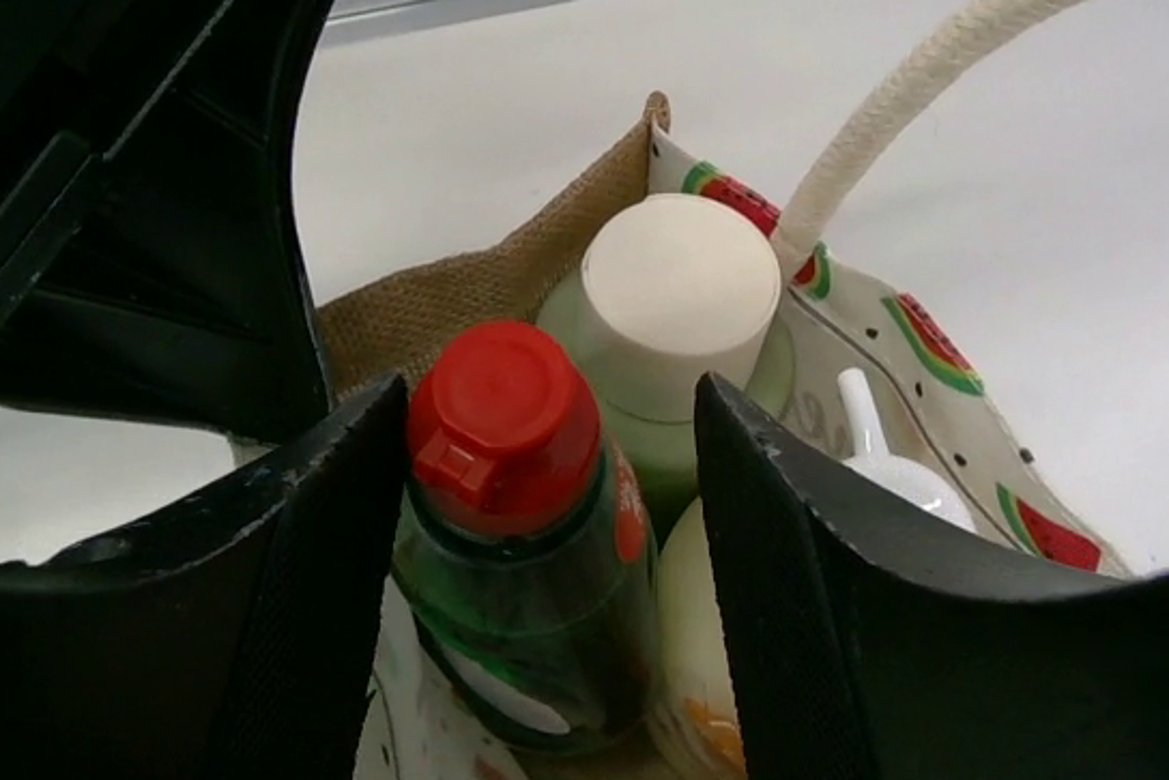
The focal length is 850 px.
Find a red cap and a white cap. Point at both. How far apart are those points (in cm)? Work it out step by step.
Red cap: at (501, 413), depth ≈ 11.7 cm
White cap: at (680, 269), depth ≈ 19.8 cm
Difference in the image plane ≈ 4.1 cm
Depth difference = 19.8 − 11.7 = 8.1 cm
Distance = √(difference in the image plane² + depth difference²) = √(4.1² + 8.1²) = 9.1 cm
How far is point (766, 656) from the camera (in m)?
0.103
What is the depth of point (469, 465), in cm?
11.7
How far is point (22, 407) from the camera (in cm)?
14.2
